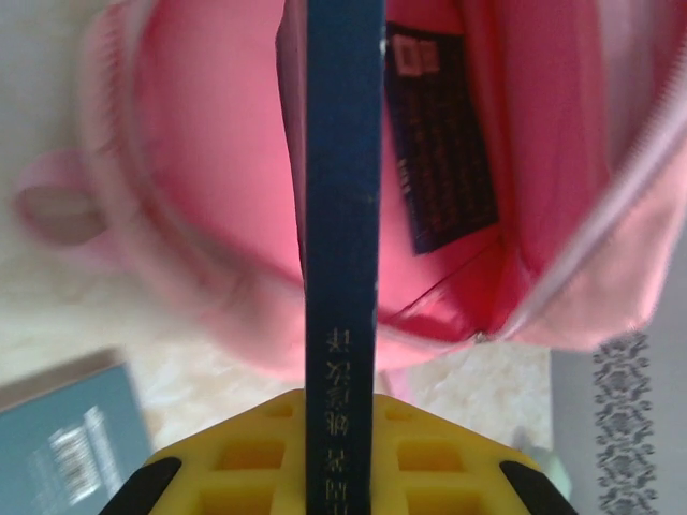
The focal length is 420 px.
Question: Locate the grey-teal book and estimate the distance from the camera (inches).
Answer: (64, 445), 7.2 inches

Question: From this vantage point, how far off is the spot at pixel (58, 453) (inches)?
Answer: 7.2 inches

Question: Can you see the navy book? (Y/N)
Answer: Y

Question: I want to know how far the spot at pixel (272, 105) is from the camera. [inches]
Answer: 8.5 inches

